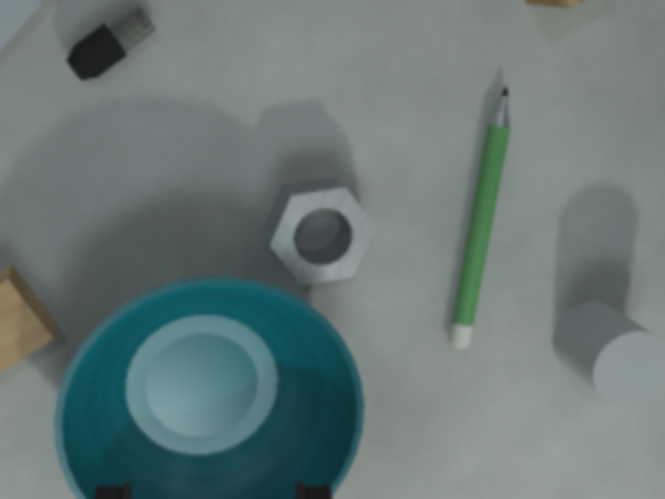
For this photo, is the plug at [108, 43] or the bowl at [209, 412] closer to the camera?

plug

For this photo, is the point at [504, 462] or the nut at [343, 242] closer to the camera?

nut at [343, 242]

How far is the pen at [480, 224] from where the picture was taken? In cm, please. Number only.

40.5

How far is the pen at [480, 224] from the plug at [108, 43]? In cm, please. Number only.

17.4

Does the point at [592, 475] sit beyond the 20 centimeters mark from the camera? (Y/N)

Y

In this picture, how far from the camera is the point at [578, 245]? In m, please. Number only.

0.430

